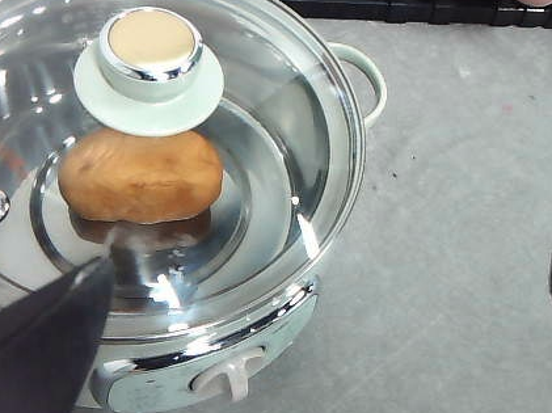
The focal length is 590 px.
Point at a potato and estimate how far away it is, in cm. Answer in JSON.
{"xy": [118, 176], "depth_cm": 34.5}
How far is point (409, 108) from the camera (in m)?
0.565
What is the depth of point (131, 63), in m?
0.272
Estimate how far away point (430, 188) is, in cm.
51.5
